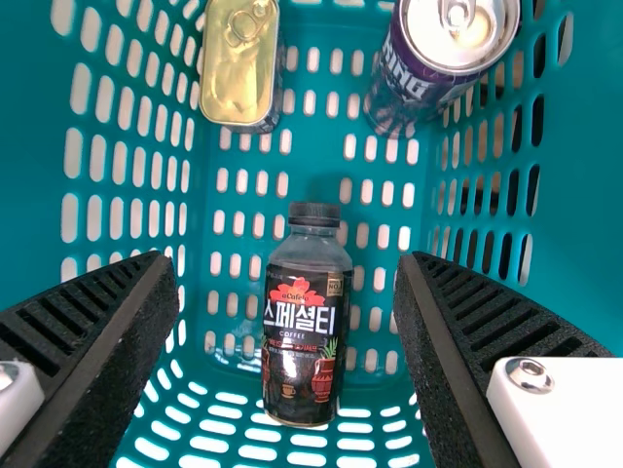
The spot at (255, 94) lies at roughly 0.28 metres from the camera.
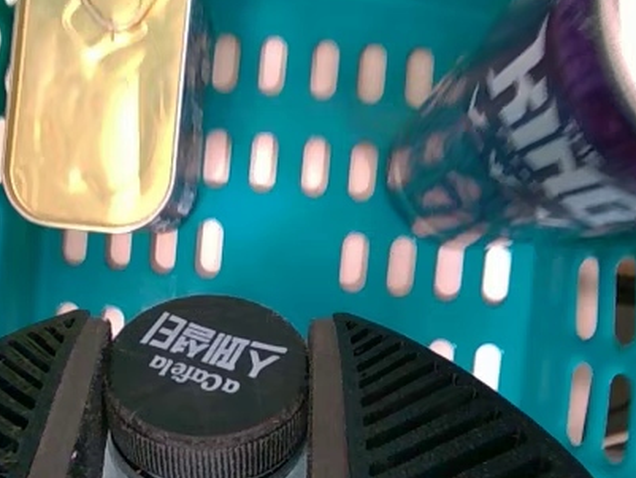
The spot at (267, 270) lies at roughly 0.24 metres from the camera.
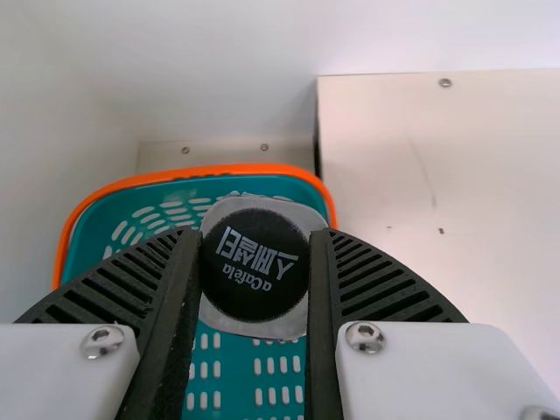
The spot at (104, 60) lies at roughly 0.43 metres from the camera.
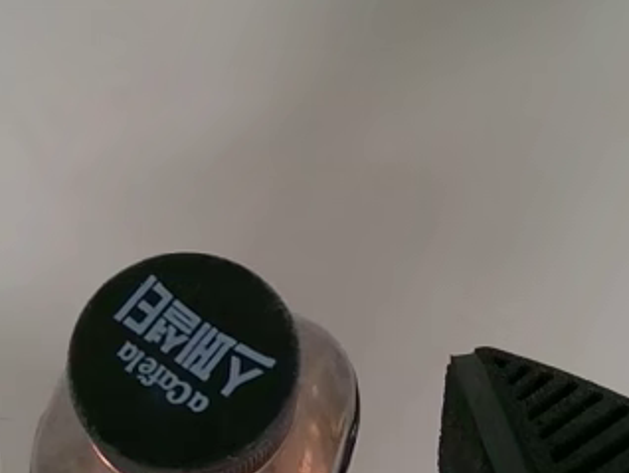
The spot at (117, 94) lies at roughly 0.35 metres from the camera.
